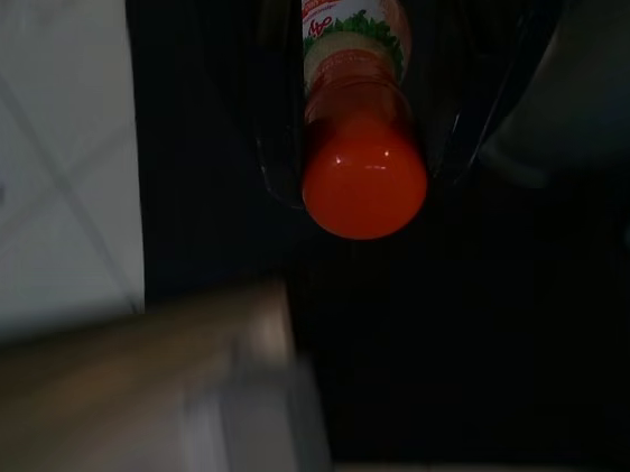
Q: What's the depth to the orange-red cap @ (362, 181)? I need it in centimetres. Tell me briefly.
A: I'd estimate 8 centimeters.
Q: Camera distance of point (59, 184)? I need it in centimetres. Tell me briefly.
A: Depth: 75 centimeters.
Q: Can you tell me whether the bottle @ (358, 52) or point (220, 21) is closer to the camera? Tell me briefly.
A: The nearer one is point (220, 21).
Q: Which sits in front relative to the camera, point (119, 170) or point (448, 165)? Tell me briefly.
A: Point (448, 165), I think.
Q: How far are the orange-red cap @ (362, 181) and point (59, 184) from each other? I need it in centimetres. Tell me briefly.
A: The distance is about 80 centimeters.
